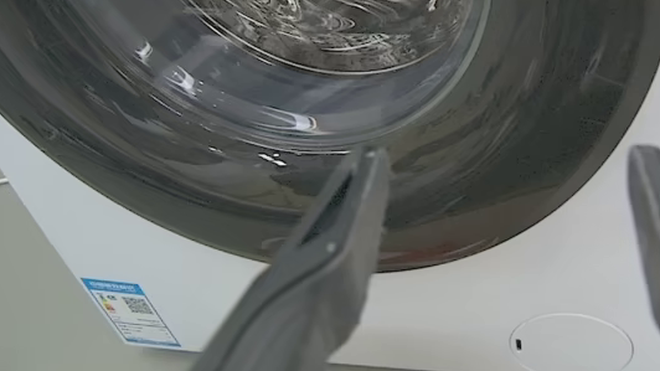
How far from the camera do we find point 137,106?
49.9 centimetres

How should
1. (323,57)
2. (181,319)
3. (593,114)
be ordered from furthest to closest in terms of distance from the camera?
(181,319), (323,57), (593,114)

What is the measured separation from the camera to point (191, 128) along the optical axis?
1.628 ft

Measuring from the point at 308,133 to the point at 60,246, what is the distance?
0.336 meters

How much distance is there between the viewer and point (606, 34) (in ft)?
0.972

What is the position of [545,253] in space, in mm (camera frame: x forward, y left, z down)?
(477, -170, 57)

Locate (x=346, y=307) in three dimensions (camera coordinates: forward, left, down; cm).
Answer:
(9.6, -0.3, 1.8)

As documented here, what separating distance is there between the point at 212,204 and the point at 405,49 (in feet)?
0.643

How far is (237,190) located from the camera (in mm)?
507

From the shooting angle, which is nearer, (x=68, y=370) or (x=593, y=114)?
(x=593, y=114)

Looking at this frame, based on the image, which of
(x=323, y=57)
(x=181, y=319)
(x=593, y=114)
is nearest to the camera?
(x=593, y=114)

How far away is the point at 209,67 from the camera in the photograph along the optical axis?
1.631 feet

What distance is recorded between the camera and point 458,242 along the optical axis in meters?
0.438

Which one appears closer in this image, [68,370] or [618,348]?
[618,348]

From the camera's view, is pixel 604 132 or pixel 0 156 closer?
pixel 604 132

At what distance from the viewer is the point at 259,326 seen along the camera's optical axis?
8.5 centimetres

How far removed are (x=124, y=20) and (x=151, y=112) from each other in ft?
0.225

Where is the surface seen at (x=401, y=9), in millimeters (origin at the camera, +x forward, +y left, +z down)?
(437, -49, -127)

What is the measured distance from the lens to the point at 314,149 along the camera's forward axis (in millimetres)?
472

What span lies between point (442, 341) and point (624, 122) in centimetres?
34.4

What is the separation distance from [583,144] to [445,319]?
279 millimetres

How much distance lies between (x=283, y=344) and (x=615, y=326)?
508 millimetres

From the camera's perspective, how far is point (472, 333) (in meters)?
0.580
